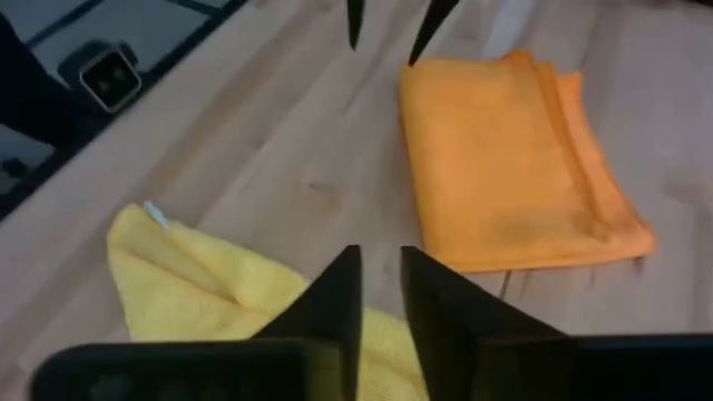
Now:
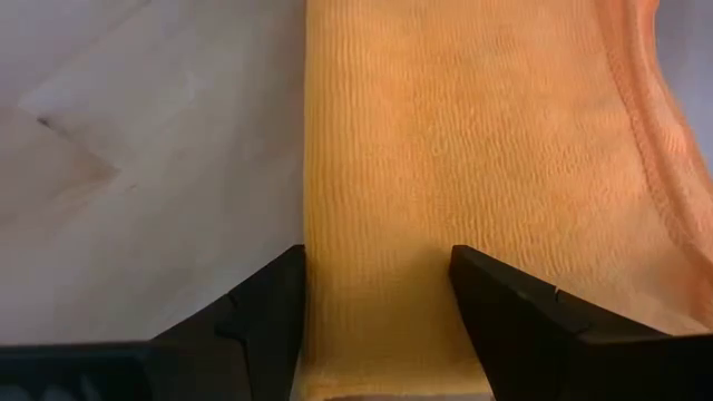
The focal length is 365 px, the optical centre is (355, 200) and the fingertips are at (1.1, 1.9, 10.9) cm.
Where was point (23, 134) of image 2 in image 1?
[304, 194]
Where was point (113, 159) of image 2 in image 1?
[341, 197]
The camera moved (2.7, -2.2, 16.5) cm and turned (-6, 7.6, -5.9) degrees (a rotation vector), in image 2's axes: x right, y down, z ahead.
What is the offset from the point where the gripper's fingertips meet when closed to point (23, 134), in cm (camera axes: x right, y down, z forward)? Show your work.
Match in image 1: (304, 194)
Lens distortion: small
Corrected for the turn = (304, 194) rotated by (6, -7.6, 5.9) degrees = (256, 147)
Parallax in x = 256 - 23 = 233 px
Pixels from centre = 256 - 355 = -99 px
Depth = (focal length * move right - pixels from centre * move ahead) / parallax = (365 * 2.7 - (-99) * 16.5) / 233 = (985.5 - (-1633.5)) / 233 = 2619 / 233 = 11.2 cm
Right of the camera = (x - centre x) * depth / focal length = (23 - 355) * 11.2 / 365 = -10.2 cm
Down from the camera = (y - centre y) * depth / focal length = (134 - 200) * 11.2 / 365 = -2.0 cm
Offset = (right, down, depth) - fingertips = (-10.2, -2.0, 11.2) - (1.1, 1.9, 10.9) = (-11.3, -3.9, 0.3) cm
Is that point where the fingertips would close? no
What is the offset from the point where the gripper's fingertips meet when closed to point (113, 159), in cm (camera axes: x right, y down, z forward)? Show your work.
Match in image 1: (341, 197)
Lens distortion: small
Corrected for the turn = (341, 197) rotated by (6, -7.6, 5.9) degrees = (294, 154)
Parallax in x = 294 - 113 = 181 px
Pixels from centre = 294 - 355 = -61 px
Depth = (focal length * move right - pixels from centre * move ahead) / parallax = (365 * 2.7 - (-61) * 16.5) / 181 = (985.5 - (-1006.5)) / 181 = 1992 / 181 = 11.0 cm
Right of the camera = (x - centre x) * depth / focal length = (113 - 355) * 11.0 / 365 = -7.3 cm
Down from the camera = (y - centre y) * depth / focal length = (159 - 200) * 11.0 / 365 = -1.2 cm
Offset = (right, down, depth) - fingertips = (-7.3, -1.2, 11.0) - (1.1, 1.9, 10.9) = (-8.4, -3.1, 0.1) cm
Is that point where the fingertips would close? no
